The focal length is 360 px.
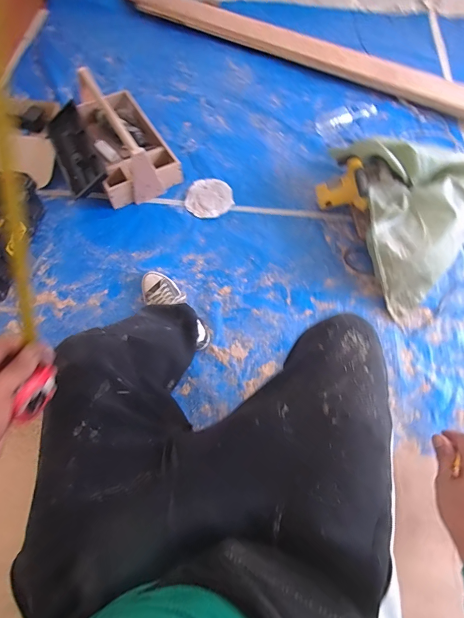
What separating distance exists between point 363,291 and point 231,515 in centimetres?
85.9

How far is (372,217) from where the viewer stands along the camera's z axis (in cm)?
102.3

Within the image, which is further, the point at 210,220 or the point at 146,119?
the point at 146,119

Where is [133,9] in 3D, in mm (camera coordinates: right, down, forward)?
(-467, -1429, 1722)

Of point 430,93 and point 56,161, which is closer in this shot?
point 56,161

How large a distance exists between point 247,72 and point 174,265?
1022 mm

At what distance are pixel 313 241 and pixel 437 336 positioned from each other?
47.8 centimetres

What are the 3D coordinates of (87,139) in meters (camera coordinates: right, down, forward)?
(-0.488, -0.574, 1.225)

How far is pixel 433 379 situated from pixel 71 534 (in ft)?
3.166

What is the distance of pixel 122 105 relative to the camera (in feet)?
4.448

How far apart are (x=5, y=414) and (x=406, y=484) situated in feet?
2.031

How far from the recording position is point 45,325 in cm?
109.7

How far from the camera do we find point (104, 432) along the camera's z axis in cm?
51.3

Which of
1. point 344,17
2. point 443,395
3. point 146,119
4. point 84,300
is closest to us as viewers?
point 443,395

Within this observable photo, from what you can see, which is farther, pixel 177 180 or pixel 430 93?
pixel 430 93

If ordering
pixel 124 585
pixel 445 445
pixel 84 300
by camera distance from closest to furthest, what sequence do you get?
1. pixel 124 585
2. pixel 445 445
3. pixel 84 300

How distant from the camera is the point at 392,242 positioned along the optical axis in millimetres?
1039

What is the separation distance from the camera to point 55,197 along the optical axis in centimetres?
128.9

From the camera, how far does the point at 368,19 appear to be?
5.702 feet

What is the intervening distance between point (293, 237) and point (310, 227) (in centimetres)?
7.3

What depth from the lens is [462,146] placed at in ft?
4.476

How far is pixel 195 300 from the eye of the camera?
1133 millimetres

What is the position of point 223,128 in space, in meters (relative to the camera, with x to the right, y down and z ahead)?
(-0.034, -0.714, 1.433)
